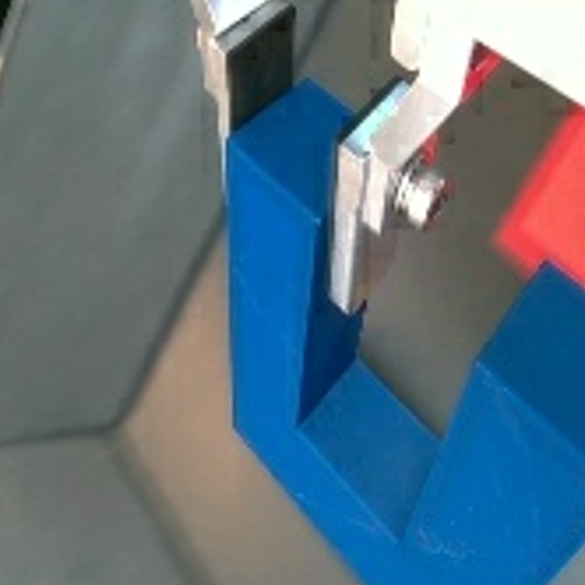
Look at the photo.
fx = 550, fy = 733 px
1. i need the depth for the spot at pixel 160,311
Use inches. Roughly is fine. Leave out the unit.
21
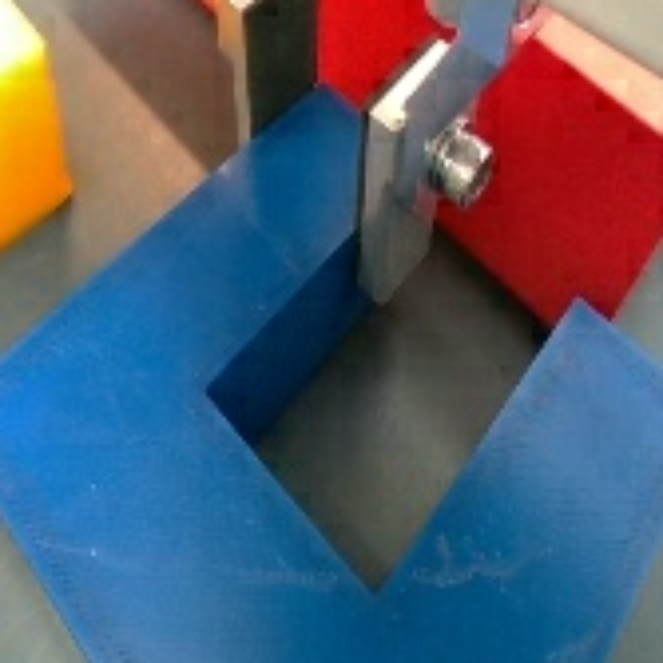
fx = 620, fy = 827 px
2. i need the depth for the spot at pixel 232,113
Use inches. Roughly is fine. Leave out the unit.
7
